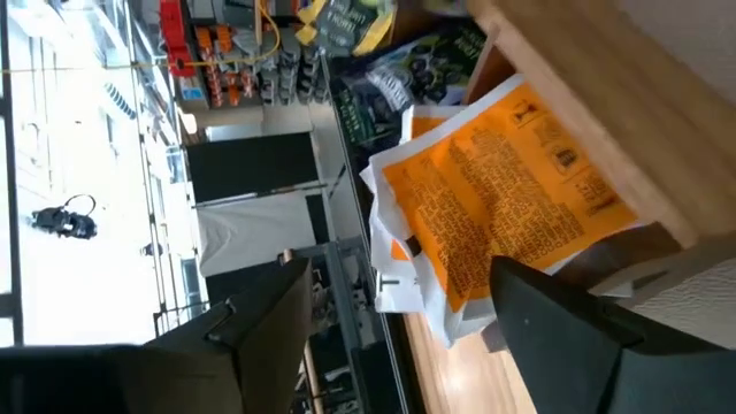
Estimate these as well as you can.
Relative to the jaws, the side-to-side position of the yellow-green packet at pixel (344,23) is 25 mm to the left.
Comparing distances from the fingertips to the orange packet stand dark packets at pixel (401,75) and to the orange tea packet at pixel (505,189), the shorter one belongs to the orange tea packet.
Seen from the camera, the yellow-green packet at pixel (344,23) lies at a depth of 204 mm.
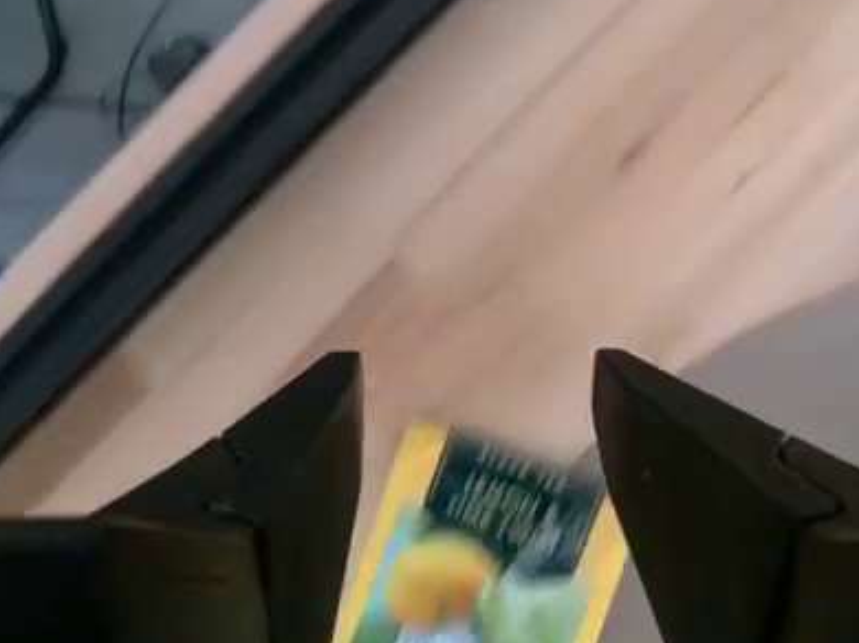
Seen from the camera, the yellow-green packet at pixel (479,553) lies at a depth of 185 mm.
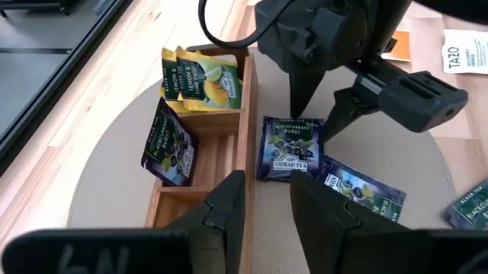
Seen from the camera, the wooden tray at pixel (245,114) lies at a depth of 233 mm.
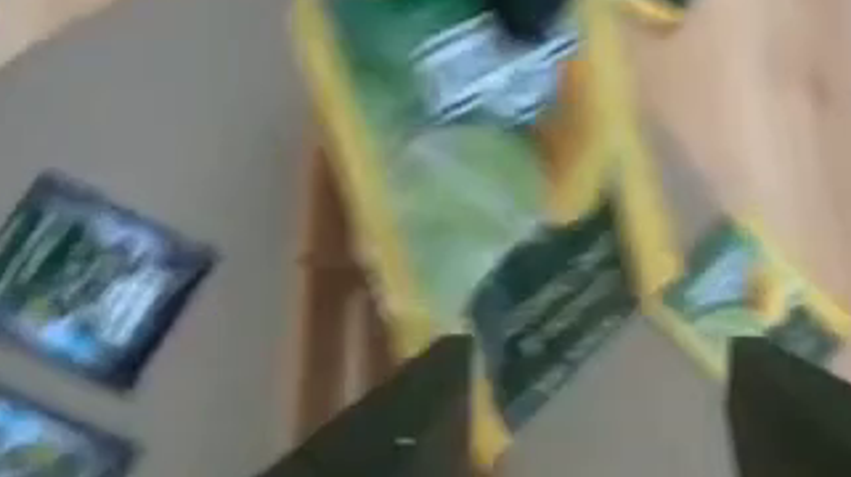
Seen from the camera, the held packet at pixel (470,194) lies at a depth of 129 mm.
